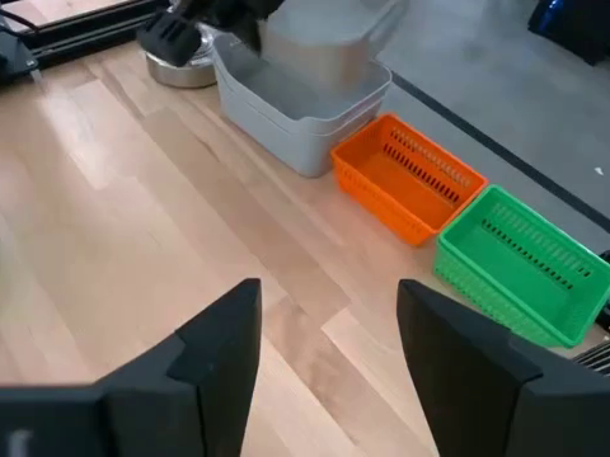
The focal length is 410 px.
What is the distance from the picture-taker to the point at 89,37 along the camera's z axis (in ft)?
2.03

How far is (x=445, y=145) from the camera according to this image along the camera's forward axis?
72.80 inches

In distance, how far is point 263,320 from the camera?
1.342ft

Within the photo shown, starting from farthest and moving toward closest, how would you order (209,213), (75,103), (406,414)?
(75,103)
(209,213)
(406,414)

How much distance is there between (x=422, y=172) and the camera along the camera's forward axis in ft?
1.74

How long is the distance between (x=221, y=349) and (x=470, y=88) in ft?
7.72

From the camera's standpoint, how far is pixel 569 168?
1.86m

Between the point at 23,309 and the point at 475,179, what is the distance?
50.0 cm

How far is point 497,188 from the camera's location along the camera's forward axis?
1.502 feet

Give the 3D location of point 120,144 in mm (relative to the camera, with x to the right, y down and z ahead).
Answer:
(-237, -108, 522)

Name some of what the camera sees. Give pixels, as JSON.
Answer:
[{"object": "grey baskets", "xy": [299, 121]}]

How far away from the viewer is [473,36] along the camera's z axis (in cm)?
242.6

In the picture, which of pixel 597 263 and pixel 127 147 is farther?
pixel 127 147

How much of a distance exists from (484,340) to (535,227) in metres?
0.43

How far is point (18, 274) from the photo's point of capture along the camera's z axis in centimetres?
40.7

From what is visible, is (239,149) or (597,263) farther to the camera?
(239,149)

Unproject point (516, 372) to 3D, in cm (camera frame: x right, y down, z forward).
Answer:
(3.1, 2.1, 6.1)

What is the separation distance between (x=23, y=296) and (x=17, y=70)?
342mm
